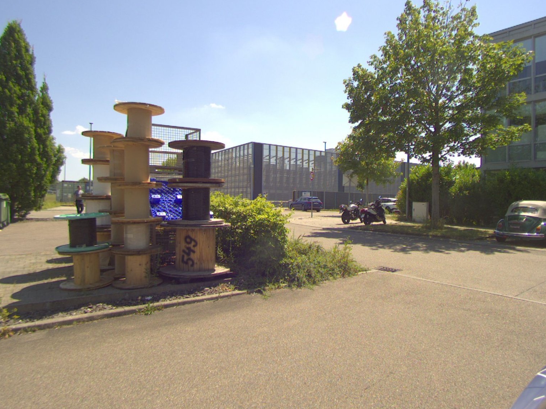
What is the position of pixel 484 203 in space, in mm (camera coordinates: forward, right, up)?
(18422, 10737, 69)

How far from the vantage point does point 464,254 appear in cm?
977

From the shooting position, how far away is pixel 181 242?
6.06 m

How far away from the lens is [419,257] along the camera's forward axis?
362 inches

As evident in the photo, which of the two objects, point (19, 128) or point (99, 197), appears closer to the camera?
point (99, 197)

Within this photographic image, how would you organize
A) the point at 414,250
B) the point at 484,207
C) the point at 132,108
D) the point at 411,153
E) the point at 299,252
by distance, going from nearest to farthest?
the point at 132,108 → the point at 299,252 → the point at 414,250 → the point at 411,153 → the point at 484,207

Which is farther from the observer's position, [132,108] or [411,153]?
[411,153]

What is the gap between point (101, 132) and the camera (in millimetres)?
6876

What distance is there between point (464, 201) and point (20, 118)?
22.2 metres

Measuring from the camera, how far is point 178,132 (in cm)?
759

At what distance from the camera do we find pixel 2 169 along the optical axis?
51.2 ft

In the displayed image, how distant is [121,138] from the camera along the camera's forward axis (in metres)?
5.40

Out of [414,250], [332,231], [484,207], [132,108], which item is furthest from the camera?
[484,207]

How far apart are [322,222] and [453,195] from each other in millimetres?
7207

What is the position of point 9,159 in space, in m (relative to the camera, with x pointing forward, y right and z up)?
(15.74, -11.91, 1.95)

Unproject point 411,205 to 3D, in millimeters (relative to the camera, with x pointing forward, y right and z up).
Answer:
(21196, 8116, -25)

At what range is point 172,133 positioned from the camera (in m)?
7.42

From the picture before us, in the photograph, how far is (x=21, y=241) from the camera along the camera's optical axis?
10421 mm

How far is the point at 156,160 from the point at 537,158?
20.9m

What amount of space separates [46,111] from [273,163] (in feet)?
120

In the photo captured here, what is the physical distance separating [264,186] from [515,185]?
3671 cm

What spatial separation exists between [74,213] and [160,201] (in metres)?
1.65

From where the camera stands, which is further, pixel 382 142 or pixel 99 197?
pixel 382 142
